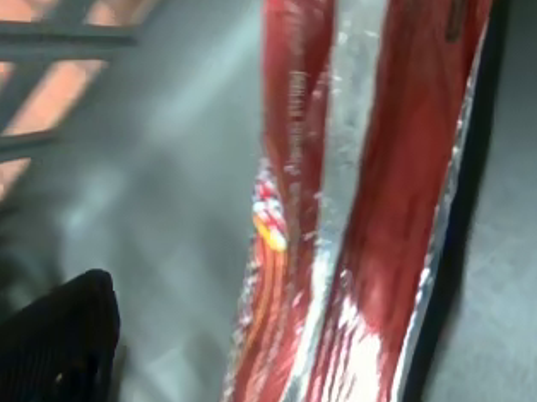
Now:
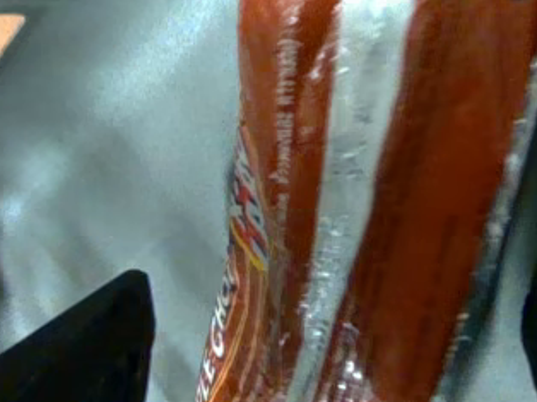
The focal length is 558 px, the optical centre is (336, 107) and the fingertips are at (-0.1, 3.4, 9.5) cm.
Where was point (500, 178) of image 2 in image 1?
[448, 163]
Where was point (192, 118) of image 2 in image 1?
[224, 139]
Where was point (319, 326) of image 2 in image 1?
[324, 282]
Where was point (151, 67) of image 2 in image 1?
[192, 99]
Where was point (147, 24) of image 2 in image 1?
[191, 66]
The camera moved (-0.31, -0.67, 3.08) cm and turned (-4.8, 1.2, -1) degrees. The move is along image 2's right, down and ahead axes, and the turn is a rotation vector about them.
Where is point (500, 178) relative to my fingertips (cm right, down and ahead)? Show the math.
In image 1: (448, 163)
Lens distortion: small
Without the rotation = (448, 163) rotated by (4.8, -1.2, 1) degrees = (435, 118)
Parallax in x = 435 - 500 = -65 px
Pixels from centre = 435 - 336 = 99 px
Depth = (focal length · move right - pixels from centre · move ahead) / parallax = (558 · (-0.31) - 99 · 3.08) / (-65) = (-172.98 - 304.92) / (-65) = -477.9 / (-65) = 7.4 cm
Right of the camera = (x - centre x) · depth / focal length = (500 - 336) · 7.4 / 558 = 2.2 cm
Down from the camera = (y - centre y) · depth / focal length = (178 - 107) · 7.4 / 558 = 0.9 cm
Offset = (right, down, depth) - fingertips = (2.2, 0.9, 7.4) - (-0.1, 3.4, 9.5) = (2.3, -2.5, -2.1) cm
Would the fingertips close on that exact spot? no
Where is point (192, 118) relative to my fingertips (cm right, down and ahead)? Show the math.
In image 1: (224, 139)
Lens distortion: small
Without the rotation = (224, 139) rotated by (4.8, -1.2, 1) degrees = (212, 90)
Parallax in y = 90 - 118 = -28 px
Pixels from centre = 90 - 107 = -17 px
Depth = (focal length · move down - pixels from centre · move ahead) / parallax = (558 · (-0.67) - (-17) · 3.08) / (-28) = (-373.86 - (-52.36)) / (-28) = -321.5 / (-28) = 11.5 cm
Right of the camera = (x - centre x) · depth / focal length = (192 - 336) · 11.5 / 558 = -3.0 cm
Down from the camera = (y - centre y) · depth / focal length = (118 - 107) · 11.5 / 558 = 0.2 cm
Offset = (right, down, depth) - fingertips = (-3.0, 0.2, 11.5) - (-0.1, 3.4, 9.5) = (-2.9, -3.2, 2.0) cm
Would the fingertips close on that exact spot? no
